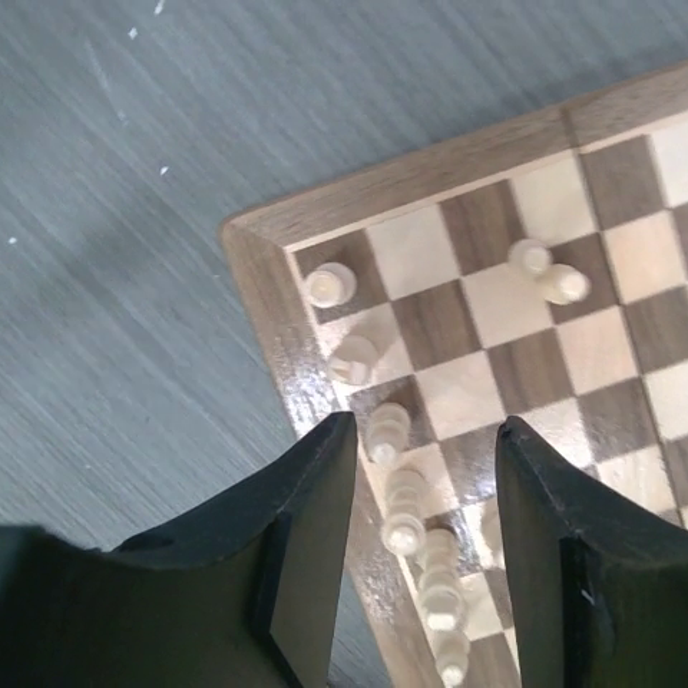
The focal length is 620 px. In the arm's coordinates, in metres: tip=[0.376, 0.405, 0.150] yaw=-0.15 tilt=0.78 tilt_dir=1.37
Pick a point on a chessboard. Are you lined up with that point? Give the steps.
Chessboard: at (650, 373)
Going straight down, the gripper lands at: (414, 371)
Gap right in the image ≈ 0.097 m
Gap up in the image ≈ -0.001 m
Image right, in the arm's axes = (cos(yaw), sin(yaw)) = (cos(-0.15), sin(-0.15)) = (0.989, -0.149)
Image up, in the arm's axes = (-sin(yaw), cos(yaw)) = (0.149, 0.989)
Move = gap right * image right + gap up * image up = 0.097 * (0.989, -0.149) + (-0.001) * (0.149, 0.989) = (0.096, -0.015) m
New position = tip + move = (0.376, 0.405) + (0.096, -0.015) = (0.472, 0.390) m
Distance to move = sqrt(0.096^2 + (-0.015)^2) = 0.097 m
Lined up (within 0.02 m)? 0.097 >= 0.02, so no
